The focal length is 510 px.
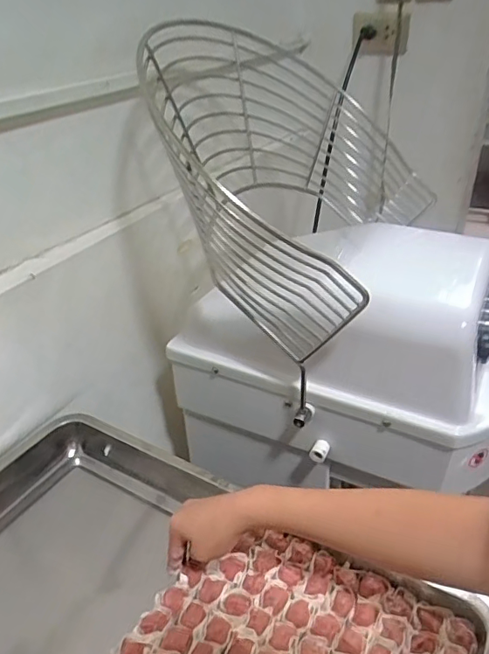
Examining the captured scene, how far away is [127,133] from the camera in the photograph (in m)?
0.774

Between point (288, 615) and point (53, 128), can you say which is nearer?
point (288, 615)

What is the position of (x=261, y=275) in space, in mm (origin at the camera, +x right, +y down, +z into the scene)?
(21, -60, 606)

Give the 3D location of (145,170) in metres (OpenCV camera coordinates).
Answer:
(-0.159, -0.250, 0.833)

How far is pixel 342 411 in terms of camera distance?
27.03 inches

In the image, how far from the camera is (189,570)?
0.522 m

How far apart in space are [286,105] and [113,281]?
420mm

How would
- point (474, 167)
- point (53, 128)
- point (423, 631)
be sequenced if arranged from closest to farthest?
1. point (423, 631)
2. point (53, 128)
3. point (474, 167)

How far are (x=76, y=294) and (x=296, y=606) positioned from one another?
497 mm

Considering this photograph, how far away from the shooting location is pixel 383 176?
34.76 inches

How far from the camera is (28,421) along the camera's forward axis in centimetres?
68.4

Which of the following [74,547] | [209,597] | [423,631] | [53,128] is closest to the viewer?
[423,631]

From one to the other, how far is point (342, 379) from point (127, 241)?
1.249 ft

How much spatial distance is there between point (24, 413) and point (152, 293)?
0.291 metres

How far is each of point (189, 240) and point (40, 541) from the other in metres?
0.526

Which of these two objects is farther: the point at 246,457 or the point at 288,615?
the point at 246,457

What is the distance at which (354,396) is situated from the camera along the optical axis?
678mm

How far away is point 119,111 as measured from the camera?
2.401ft

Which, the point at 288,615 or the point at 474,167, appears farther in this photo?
the point at 474,167

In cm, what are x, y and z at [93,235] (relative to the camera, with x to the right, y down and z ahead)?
(-21.3, -12.9, 73.3)

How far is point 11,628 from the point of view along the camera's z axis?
2.888ft

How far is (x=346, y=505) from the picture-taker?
43.2 cm

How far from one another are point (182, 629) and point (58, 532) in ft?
1.070
